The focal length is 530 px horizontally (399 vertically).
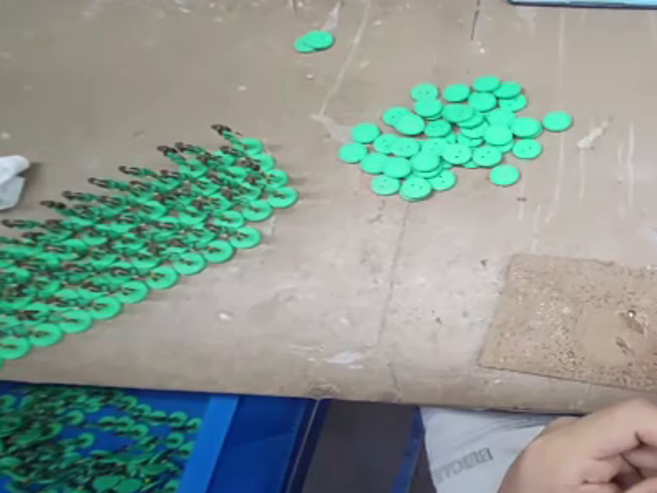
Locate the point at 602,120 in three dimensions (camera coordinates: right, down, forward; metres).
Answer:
(0.154, -0.105, 0.295)

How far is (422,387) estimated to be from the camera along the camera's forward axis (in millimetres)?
300

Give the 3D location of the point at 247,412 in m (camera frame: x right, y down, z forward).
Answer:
(-0.057, 0.172, 0.489)

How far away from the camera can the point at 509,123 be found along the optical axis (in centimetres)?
32.0

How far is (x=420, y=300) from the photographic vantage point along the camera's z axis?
315mm

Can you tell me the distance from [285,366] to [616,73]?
0.31m

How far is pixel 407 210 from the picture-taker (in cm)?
33.6

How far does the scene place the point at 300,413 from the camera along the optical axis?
55.5cm

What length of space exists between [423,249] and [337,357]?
93 millimetres

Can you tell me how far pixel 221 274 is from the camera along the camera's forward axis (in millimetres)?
380

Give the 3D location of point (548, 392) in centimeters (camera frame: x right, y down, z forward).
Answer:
(10.7, 10.5, 26.5)

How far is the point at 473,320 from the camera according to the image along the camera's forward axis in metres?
0.30

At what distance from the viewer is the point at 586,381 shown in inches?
10.07

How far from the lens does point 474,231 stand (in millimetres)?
313
